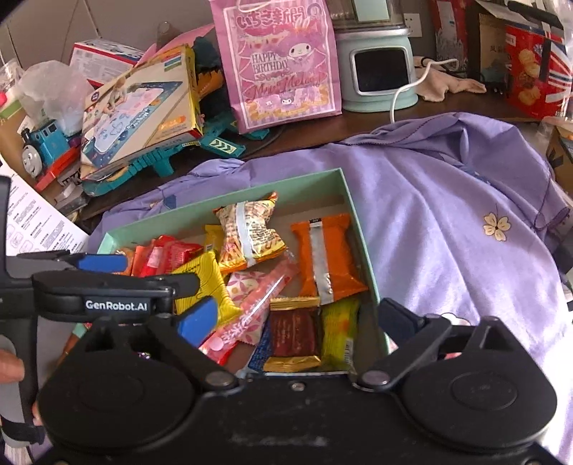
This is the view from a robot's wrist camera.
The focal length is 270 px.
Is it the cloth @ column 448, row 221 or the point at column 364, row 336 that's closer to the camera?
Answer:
The point at column 364, row 336.
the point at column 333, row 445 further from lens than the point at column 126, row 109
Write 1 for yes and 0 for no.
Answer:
0
